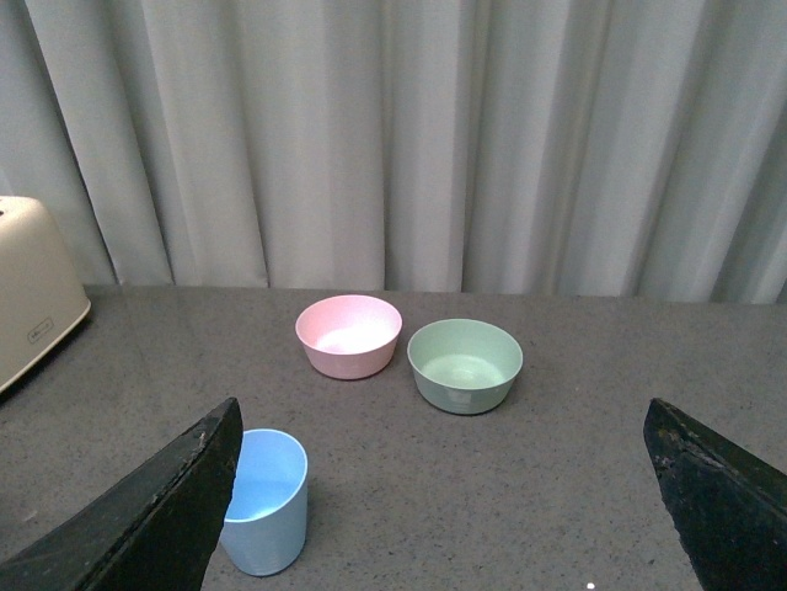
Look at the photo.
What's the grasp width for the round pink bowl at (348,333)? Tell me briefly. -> 113 millimetres
